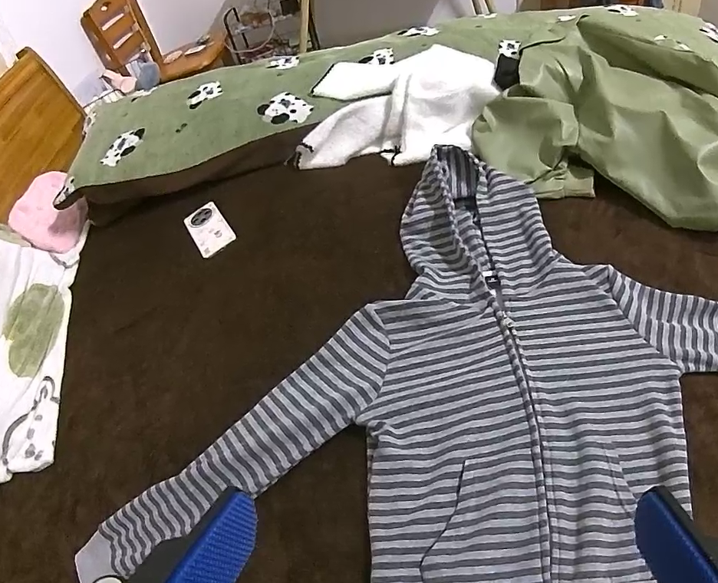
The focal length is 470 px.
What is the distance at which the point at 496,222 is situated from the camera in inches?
30.00

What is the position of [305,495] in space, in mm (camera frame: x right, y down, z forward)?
(-75, 258, 563)

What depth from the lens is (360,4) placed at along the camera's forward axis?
201.6 cm

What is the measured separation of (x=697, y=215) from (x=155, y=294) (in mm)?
1016

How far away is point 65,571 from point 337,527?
0.49m

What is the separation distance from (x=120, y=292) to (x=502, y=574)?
34.92 inches

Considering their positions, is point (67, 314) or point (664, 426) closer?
point (664, 426)

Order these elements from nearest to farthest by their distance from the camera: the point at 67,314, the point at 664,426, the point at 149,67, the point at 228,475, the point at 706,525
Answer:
1. the point at 706,525
2. the point at 664,426
3. the point at 228,475
4. the point at 67,314
5. the point at 149,67

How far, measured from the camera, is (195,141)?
3.295 feet

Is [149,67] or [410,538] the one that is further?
[149,67]

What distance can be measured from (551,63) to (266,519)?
0.96 metres

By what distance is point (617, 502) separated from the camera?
44.4cm

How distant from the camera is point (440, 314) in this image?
0.68m

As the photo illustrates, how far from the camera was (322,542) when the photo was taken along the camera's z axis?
51.8cm

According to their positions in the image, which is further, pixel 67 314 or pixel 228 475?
pixel 67 314

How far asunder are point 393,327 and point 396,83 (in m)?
0.55

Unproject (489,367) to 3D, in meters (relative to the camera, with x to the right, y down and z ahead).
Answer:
(0.173, 0.100, 0.605)

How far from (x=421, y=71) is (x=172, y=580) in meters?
1.00

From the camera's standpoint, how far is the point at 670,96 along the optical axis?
0.72 meters

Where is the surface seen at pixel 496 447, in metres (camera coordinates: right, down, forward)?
(0.166, 0.189, 0.532)

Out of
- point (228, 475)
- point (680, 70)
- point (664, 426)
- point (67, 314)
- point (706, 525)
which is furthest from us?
point (67, 314)

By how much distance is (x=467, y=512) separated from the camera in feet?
1.61

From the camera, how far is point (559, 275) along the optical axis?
66.4 cm
